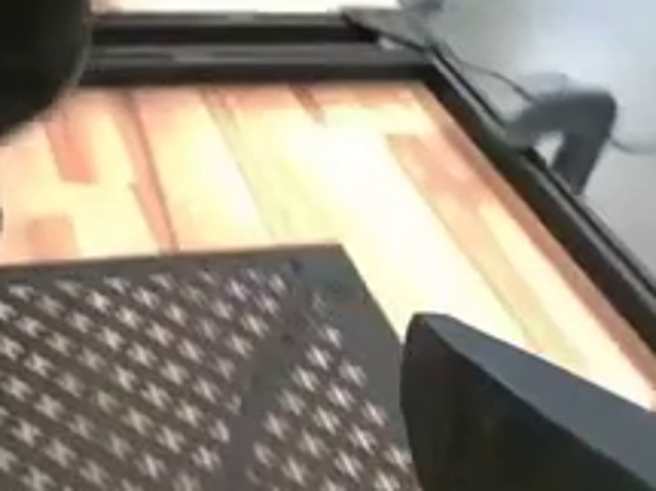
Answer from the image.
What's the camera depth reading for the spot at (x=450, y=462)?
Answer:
4.0 inches
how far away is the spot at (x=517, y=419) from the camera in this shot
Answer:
3.6 inches
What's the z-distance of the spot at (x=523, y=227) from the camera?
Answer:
25.8 inches
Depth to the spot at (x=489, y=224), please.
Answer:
25.5 inches
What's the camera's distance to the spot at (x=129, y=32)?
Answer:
27.3 inches
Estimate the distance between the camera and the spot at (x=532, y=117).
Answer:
27.2 inches
